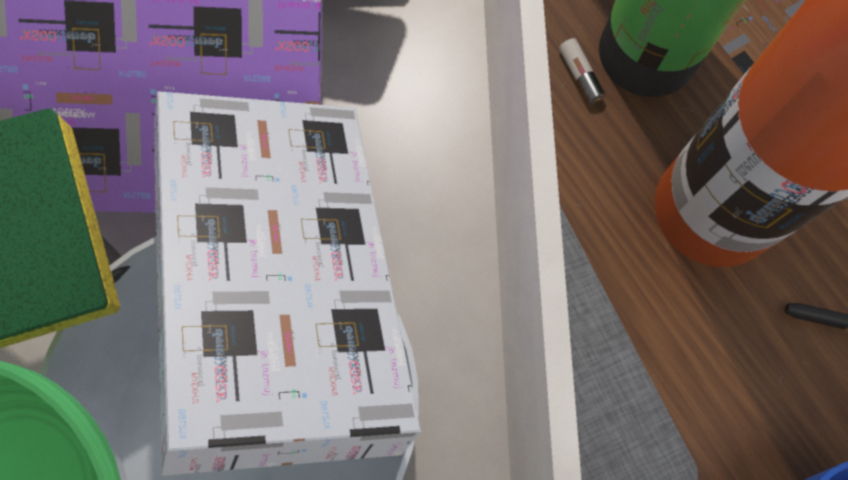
Prompt: Depth of the battery located at (582, 71) from the viewer?
Response: 59.4 cm.

Prompt: In the actual world, the point at (332, 27) is how far from the box located at (272, 290)?
Response: 29.9 cm.

Prompt: Give me the range from the camera to the box located at (272, 290).
Response: 37.9 cm.

Prompt: What's the distance to the point at (332, 27) from the camera position?
Response: 61.4 cm.

Prompt: What distance separates the point at (249, 116) from the camera?
Response: 43.6 cm.

Prompt: The point at (107, 396) — depth?
Response: 50.3 cm.

Prompt: Is the point at (632, 178) or the point at (220, 178) the nearer one?
Response: The point at (220, 178).

